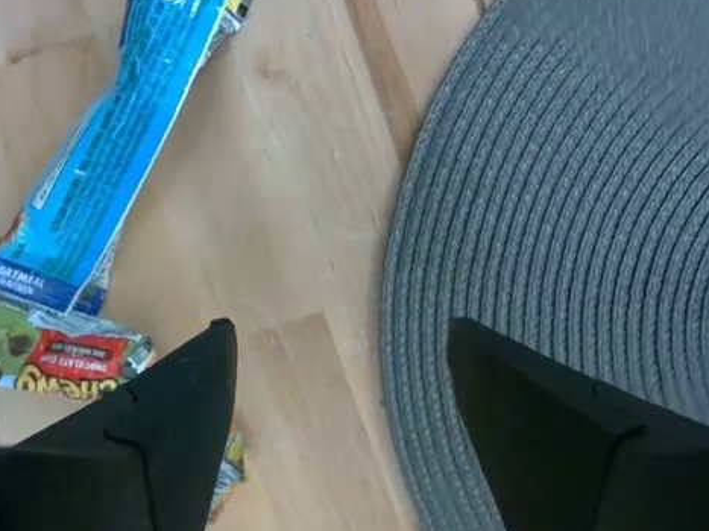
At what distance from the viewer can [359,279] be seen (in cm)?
18.3

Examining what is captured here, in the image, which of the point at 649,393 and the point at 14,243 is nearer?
the point at 14,243

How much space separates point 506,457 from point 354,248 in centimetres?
10.6

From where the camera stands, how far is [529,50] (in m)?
0.181

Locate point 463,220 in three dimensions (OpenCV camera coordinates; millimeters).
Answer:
(39, -16, 183)

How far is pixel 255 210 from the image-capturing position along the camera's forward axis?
177 millimetres

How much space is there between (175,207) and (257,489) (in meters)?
0.110

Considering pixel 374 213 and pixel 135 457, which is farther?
pixel 374 213

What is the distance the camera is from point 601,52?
182 millimetres

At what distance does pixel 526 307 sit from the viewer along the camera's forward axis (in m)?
0.188

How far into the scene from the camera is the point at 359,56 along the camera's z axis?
176 millimetres

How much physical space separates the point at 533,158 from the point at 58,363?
0.580ft

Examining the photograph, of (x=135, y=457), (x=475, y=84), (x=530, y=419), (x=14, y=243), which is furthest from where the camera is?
(x=475, y=84)

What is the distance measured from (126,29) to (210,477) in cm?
13.6

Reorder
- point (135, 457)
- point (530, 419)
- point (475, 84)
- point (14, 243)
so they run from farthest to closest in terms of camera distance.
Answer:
point (475, 84) > point (14, 243) > point (530, 419) > point (135, 457)

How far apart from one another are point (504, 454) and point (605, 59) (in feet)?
0.510

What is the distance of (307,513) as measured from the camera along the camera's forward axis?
0.617ft

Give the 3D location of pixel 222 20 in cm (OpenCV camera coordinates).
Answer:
(-4.5, -8.3, 16.3)

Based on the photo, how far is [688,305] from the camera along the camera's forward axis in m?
0.192

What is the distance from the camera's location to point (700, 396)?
196 millimetres

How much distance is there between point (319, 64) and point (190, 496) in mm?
148

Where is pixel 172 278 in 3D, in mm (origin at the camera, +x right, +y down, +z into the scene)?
(-67, 5, 177)

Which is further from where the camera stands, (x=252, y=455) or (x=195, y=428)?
(x=252, y=455)
